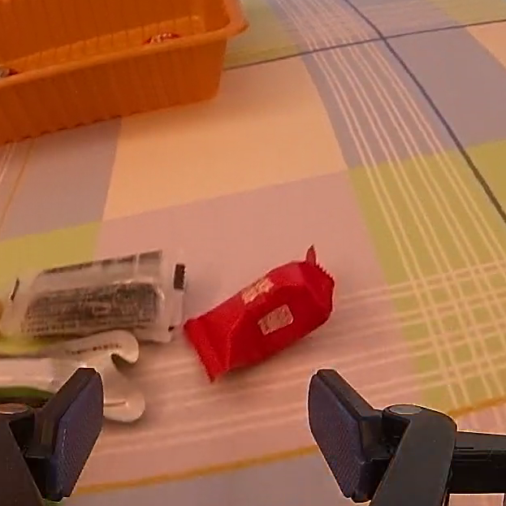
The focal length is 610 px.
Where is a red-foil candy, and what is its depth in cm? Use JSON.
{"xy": [290, 300], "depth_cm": 23.9}
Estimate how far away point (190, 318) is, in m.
0.281
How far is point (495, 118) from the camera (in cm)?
35.8
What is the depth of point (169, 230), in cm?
33.5
